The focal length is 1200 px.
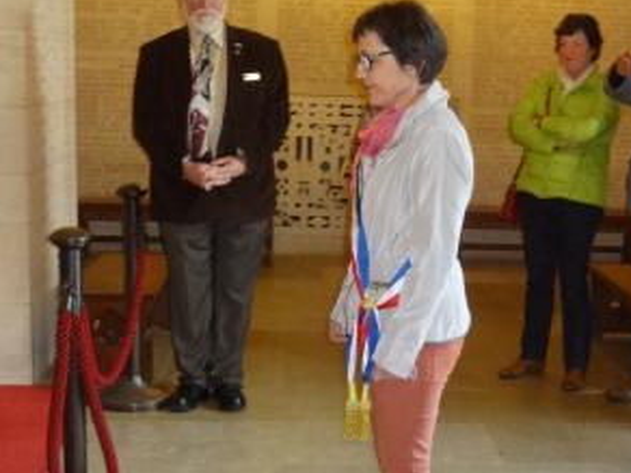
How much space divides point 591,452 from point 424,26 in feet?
7.55

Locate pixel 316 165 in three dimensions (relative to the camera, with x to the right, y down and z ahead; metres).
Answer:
(0.01, -0.55, 9.28)

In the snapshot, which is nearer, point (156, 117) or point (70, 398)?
point (70, 398)

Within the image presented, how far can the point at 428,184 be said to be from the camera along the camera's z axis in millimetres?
2761

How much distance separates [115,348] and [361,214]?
9.56 ft

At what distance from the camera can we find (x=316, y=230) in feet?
30.8

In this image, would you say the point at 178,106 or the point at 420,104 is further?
the point at 178,106

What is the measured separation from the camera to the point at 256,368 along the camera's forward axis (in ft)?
18.9

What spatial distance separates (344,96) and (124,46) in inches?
66.2

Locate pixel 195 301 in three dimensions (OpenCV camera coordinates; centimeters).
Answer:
(-49, 27, 496)

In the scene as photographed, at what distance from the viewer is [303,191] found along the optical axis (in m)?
9.31

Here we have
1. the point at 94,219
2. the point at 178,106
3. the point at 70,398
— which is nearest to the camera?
the point at 70,398

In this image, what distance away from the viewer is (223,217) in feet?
16.0

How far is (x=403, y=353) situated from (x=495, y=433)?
217cm

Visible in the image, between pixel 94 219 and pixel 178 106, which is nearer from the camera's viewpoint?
pixel 178 106

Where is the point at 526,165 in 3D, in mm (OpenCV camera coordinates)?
(966, -326, 5469)

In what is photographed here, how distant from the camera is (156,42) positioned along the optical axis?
4980 mm

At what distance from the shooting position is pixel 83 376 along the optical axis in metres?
3.76

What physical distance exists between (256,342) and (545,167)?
1901mm

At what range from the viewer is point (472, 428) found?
486 centimetres

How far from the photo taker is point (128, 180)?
9296 mm

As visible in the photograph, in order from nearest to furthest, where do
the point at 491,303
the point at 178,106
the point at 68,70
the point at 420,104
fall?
the point at 420,104
the point at 178,106
the point at 68,70
the point at 491,303

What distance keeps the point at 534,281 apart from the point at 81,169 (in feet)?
15.6
